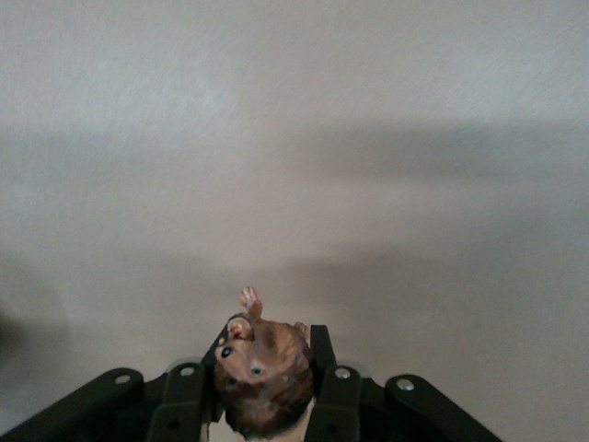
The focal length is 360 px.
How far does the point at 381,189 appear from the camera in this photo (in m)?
0.22

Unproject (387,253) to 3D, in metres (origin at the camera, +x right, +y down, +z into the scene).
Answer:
(0.058, 0.018, 0.229)

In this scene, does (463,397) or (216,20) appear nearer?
(216,20)

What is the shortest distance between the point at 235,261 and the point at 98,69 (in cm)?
13.8

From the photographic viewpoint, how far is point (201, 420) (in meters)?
0.09

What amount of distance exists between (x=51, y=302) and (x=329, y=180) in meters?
0.21

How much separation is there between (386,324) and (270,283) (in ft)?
0.28

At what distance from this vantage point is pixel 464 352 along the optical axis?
24.7 cm

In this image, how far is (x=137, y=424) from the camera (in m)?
0.10

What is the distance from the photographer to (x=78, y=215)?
0.23m

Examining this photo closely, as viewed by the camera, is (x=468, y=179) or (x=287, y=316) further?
(x=287, y=316)

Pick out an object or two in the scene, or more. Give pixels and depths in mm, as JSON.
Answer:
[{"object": "lion statue", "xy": [262, 378], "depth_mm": 103}]

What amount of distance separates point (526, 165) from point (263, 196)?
0.16 metres

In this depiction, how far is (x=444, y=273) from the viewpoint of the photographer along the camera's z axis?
23.2 cm

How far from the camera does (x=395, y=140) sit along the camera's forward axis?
0.21m

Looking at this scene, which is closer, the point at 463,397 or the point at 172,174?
the point at 172,174

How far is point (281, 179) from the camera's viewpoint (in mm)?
217

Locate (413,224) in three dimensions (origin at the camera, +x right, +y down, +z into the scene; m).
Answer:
(0.073, 0.000, 0.223)
